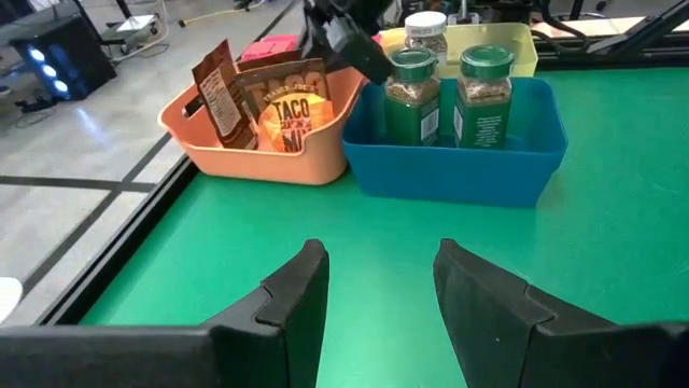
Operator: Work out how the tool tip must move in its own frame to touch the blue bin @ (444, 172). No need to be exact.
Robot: right 7 cm, down 3 cm, forward 20 cm
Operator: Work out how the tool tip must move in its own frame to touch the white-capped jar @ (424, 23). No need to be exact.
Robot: right 7 cm, up 11 cm, forward 33 cm
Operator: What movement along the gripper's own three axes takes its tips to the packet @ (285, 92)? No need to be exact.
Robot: left 7 cm, up 4 cm, forward 25 cm
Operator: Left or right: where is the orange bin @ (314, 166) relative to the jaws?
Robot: left
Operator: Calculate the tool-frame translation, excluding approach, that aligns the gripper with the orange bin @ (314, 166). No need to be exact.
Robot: left 4 cm, down 4 cm
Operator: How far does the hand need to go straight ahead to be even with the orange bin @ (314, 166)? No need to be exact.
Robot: 25 cm
